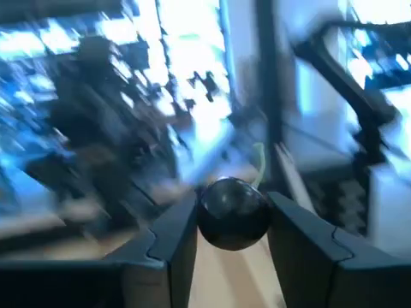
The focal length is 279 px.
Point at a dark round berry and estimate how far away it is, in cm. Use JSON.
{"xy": [232, 213], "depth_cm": 9.6}
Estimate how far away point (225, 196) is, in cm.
9.8
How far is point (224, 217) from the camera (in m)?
0.10
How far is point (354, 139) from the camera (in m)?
0.67
